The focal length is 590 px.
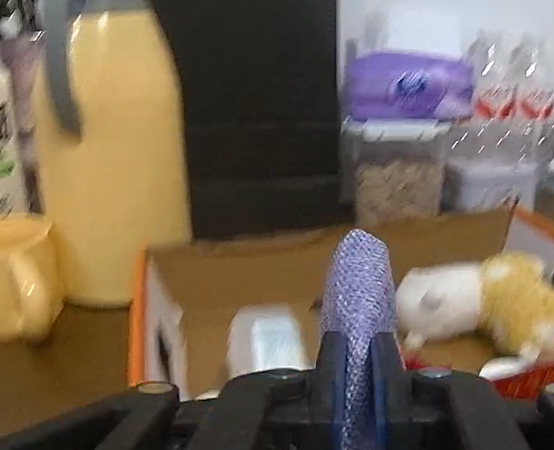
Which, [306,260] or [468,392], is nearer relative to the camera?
[468,392]

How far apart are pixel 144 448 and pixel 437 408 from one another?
0.164ft

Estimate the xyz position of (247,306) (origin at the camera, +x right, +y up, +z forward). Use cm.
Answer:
(-2.5, -6.7, 48.1)

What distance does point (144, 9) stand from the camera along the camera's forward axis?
48.0cm

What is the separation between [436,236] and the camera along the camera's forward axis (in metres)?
0.491

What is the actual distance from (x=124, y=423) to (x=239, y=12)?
0.559m

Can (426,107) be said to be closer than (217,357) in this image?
No

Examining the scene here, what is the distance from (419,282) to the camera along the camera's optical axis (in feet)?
1.384

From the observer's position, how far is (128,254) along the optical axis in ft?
1.635

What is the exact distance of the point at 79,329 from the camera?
47.3 centimetres

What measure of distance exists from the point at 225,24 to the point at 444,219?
0.302m

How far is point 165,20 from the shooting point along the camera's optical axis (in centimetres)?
58.5

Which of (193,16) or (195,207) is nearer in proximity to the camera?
(193,16)

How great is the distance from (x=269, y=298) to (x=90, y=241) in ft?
0.527

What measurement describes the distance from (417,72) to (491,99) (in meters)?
0.170

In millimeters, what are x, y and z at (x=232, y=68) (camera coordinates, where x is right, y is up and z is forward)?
(-49, 163, 603)

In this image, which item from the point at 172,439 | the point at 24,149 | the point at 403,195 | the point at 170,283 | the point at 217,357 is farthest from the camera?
the point at 403,195

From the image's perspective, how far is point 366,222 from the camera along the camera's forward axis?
658 millimetres

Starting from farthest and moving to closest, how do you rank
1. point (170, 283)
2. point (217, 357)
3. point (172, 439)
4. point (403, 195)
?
point (403, 195) > point (170, 283) > point (217, 357) > point (172, 439)

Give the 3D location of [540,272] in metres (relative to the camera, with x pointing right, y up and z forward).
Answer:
(0.195, -0.037, 0.408)

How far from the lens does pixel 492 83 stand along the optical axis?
714 millimetres

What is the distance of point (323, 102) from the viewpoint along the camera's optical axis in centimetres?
61.8

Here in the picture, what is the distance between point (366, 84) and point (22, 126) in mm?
365
